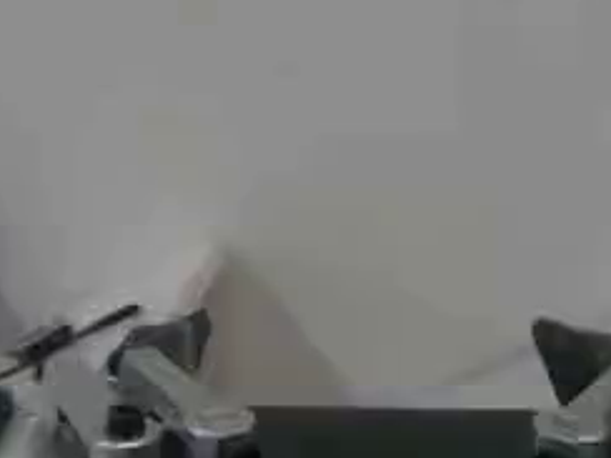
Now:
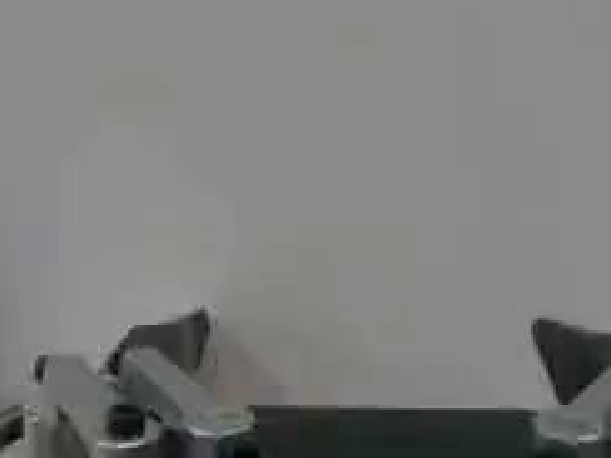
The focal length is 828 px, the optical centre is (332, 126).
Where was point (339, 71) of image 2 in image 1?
[346, 11]
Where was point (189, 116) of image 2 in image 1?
[202, 55]
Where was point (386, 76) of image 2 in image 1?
[391, 16]
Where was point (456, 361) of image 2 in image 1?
[456, 288]
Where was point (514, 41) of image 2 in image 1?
out of view
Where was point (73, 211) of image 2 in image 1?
[92, 146]
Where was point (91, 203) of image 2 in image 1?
[109, 139]
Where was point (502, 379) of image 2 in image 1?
[499, 304]
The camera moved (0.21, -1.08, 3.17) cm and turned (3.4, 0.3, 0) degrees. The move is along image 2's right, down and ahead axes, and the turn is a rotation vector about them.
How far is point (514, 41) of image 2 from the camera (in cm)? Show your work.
Match in image 1: out of view, so can't triangulate
Depth by eye ≈ 60.9 cm
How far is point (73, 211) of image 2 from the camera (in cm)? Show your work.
Match in image 1: (92, 146)
Lens distortion: small
Without the rotation = (92, 146) rotated by (-3.4, -0.3, 0) degrees = (87, 195)
Parallax in y = 195 - 211 = -16 px
Pixels from centre = 195 - 126 = 69 px
Depth = (focal length × move down - pixels from centre × move ahead) / parallax = (828 × (-1.08) - 69 × 3.17) / (-16) = (-894.24 - 218.73) / (-16) = -1112.97 / (-16) = 69.6 cm
